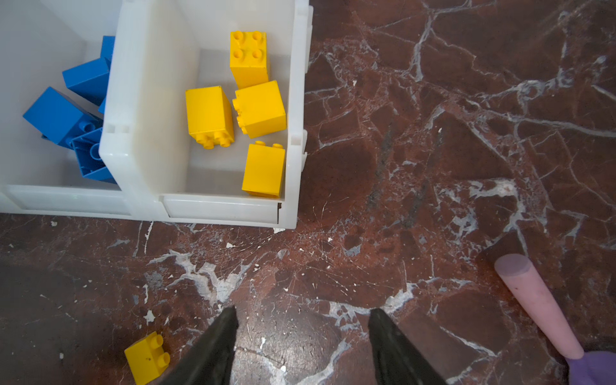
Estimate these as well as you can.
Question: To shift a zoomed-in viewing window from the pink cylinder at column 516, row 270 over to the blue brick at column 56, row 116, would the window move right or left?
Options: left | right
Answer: left

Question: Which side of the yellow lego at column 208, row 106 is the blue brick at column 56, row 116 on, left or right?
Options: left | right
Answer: left

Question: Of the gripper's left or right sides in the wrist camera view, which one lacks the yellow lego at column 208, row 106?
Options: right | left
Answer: right

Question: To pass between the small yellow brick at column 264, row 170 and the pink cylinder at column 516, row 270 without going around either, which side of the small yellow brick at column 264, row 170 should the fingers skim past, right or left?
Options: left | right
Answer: right

